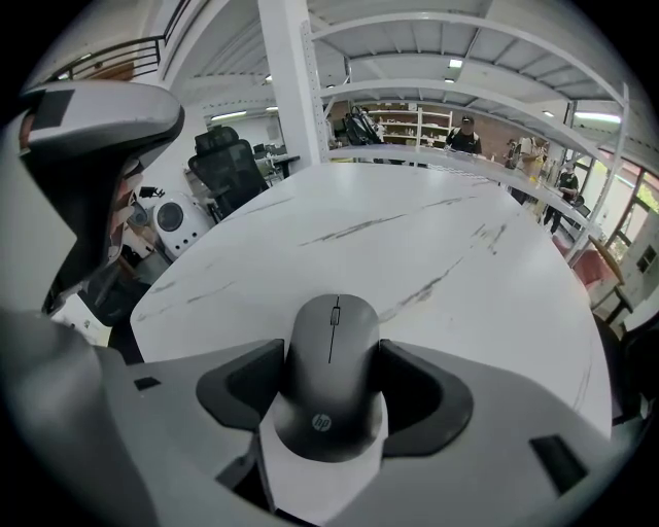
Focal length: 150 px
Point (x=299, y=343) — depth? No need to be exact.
10 centimeters
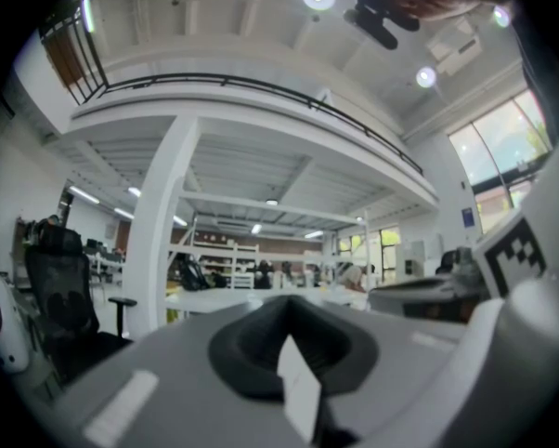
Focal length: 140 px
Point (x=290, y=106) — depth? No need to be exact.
125 centimeters
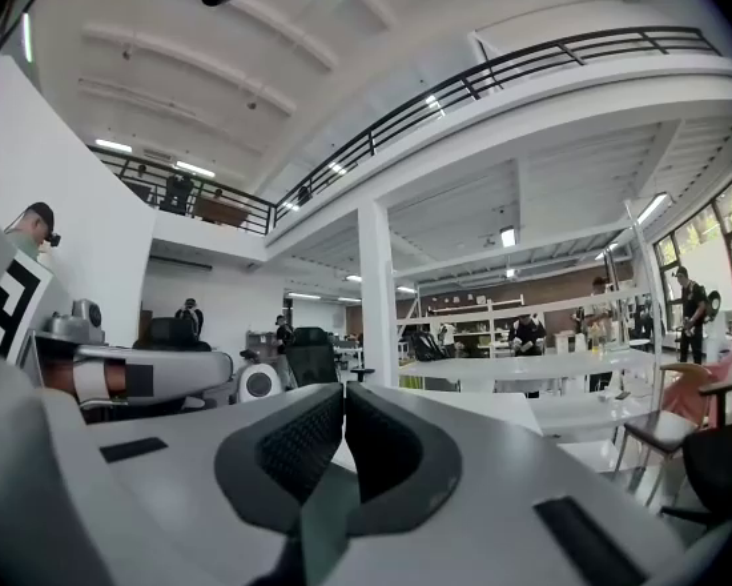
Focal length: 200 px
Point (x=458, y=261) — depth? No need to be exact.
143 centimeters
